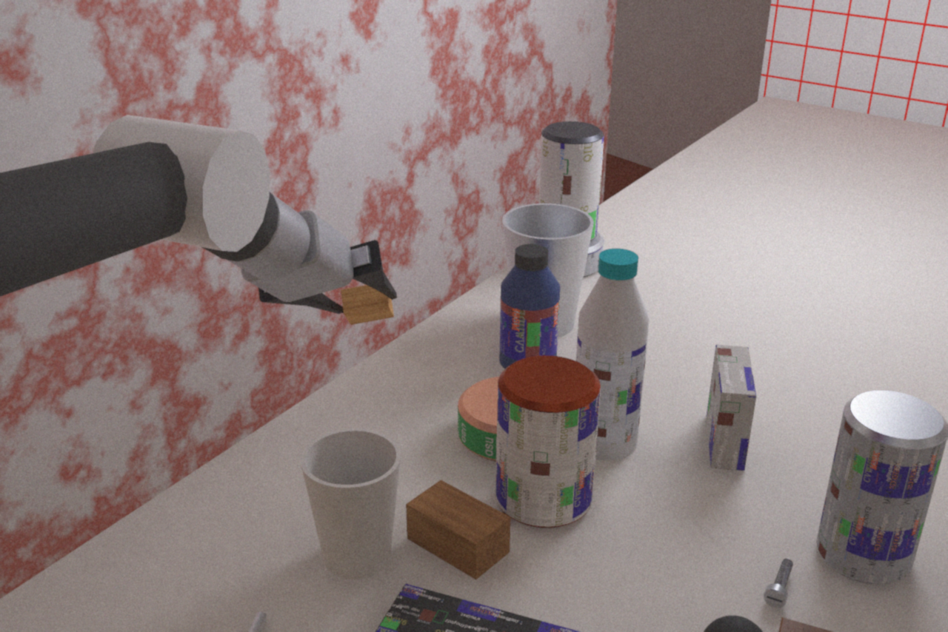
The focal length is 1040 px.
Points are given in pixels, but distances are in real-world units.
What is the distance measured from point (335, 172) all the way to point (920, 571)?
2.844ft

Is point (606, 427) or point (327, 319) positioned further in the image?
point (327, 319)

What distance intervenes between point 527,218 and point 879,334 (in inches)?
14.51

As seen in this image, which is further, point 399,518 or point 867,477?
point 399,518

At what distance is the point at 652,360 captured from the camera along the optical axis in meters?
0.99

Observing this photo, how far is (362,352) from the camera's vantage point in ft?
4.94

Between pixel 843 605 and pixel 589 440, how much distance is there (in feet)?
0.67

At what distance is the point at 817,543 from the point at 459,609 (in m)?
0.27

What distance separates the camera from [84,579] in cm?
72.1

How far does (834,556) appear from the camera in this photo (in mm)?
725

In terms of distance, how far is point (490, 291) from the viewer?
1.11 metres

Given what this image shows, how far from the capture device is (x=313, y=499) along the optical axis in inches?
27.29

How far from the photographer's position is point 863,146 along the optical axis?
5.033ft

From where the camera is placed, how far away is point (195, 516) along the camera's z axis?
0.78 m

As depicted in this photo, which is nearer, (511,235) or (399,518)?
(399,518)

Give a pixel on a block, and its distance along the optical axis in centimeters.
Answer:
(365, 305), 87.0 centimeters

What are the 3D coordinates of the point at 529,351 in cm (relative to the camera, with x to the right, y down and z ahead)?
(5.1, 3.2, 94.9)

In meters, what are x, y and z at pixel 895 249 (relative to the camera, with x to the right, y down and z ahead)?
(0.491, -0.077, 1.213)
